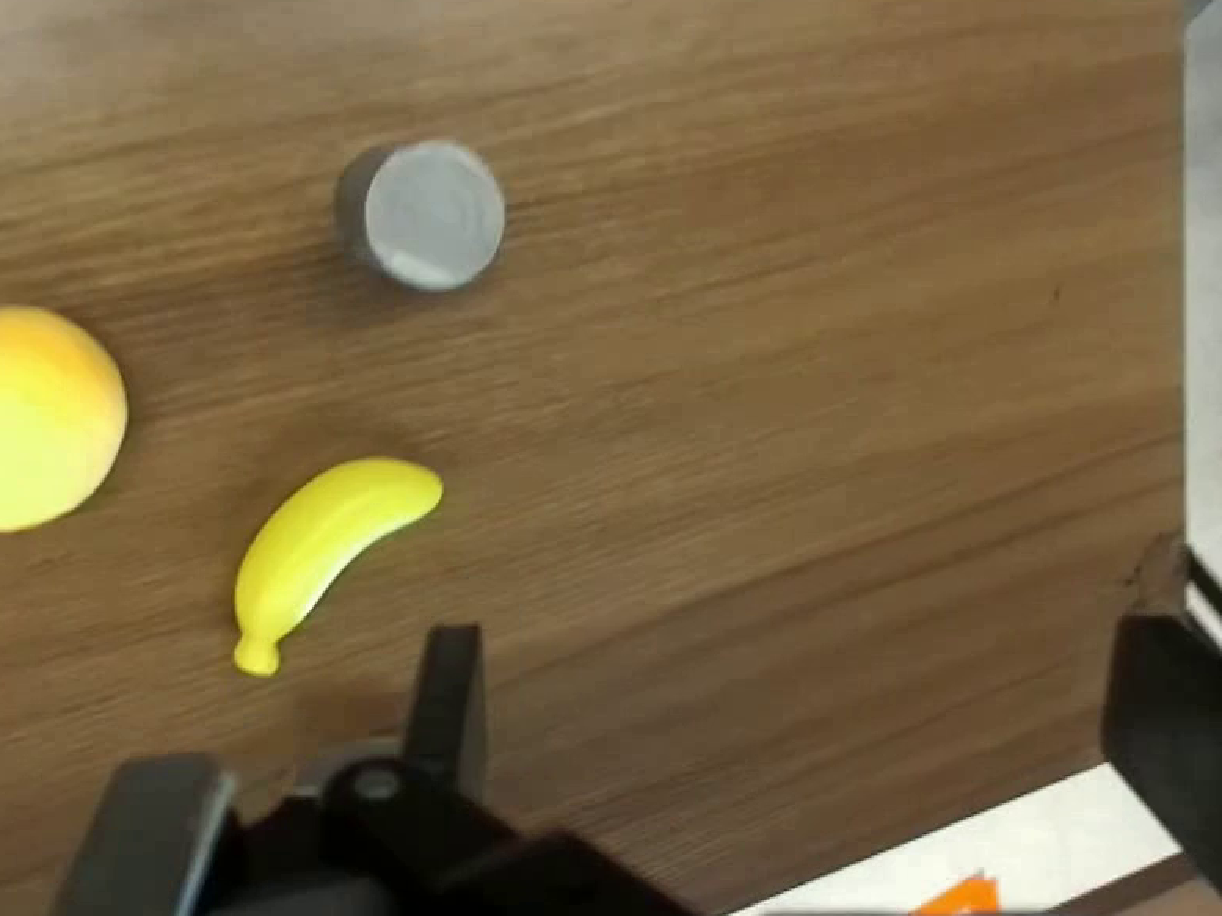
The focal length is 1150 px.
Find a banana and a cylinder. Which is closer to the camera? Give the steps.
Banana: pixel (306, 549), depth ≈ 39.4 cm
Cylinder: pixel (435, 217), depth ≈ 34.1 cm
Depths: 34.1 < 39.4
Closer to the camera: cylinder
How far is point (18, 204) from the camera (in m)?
0.363
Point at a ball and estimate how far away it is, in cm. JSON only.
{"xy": [8, 418], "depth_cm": 32.9}
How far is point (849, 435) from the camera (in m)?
0.477
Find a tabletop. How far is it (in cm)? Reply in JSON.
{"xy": [783, 367], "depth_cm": 45.9}
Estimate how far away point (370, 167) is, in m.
0.350
